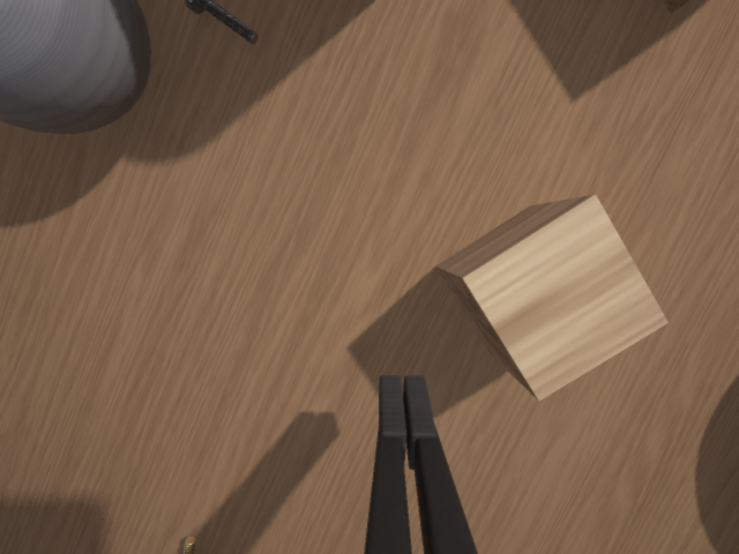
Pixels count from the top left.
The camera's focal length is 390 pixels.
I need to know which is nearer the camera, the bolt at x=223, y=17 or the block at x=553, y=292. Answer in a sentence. Pretty sure it's the block.
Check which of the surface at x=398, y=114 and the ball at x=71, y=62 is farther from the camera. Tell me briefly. The surface at x=398, y=114, by depth.
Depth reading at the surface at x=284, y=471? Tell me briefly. Close to 15.4 centimeters.
